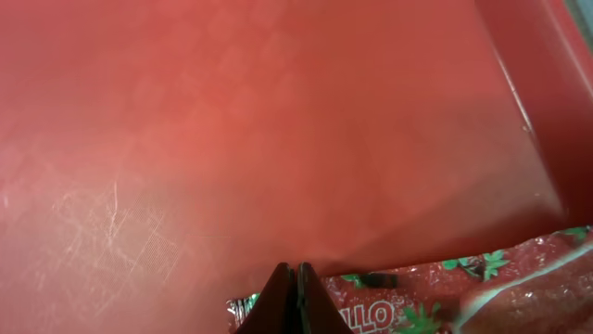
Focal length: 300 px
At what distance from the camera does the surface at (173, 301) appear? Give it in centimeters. 10.3 cm.
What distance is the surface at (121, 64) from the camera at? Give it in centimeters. 12.5 cm.
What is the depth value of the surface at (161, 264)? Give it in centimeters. 10.6 cm.
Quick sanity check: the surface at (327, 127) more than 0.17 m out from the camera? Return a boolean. False
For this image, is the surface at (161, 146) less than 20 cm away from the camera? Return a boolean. True
